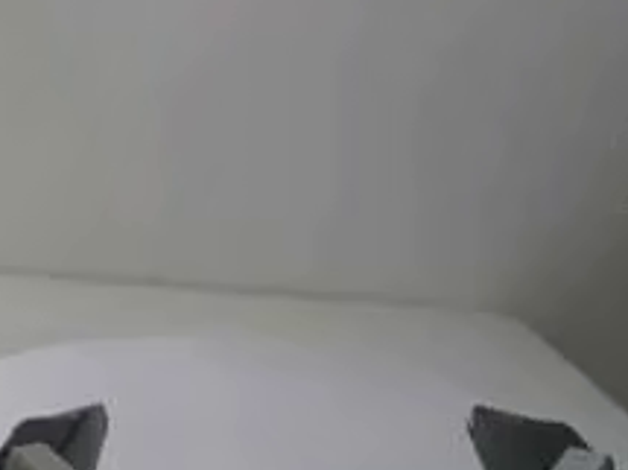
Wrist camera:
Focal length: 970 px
**If you measured straight from pixel (x=433, y=176) to pixel (x=404, y=205) with a ruler, what would you get?**
~32 millimeters

**How far back is pixel (x=553, y=7) relative to the plate near (x=208, y=433), as seen by the camera?**
~277 millimeters

**Which one is closer up, pixel (x=197, y=302) or pixel (x=276, y=413)?**
pixel (x=276, y=413)

**Work out how far pixel (x=524, y=129) is from the camera's viewpoint.**
~764 millimeters

**So how far away from us is pixel (x=433, y=176) in this picture?**
~758 millimeters

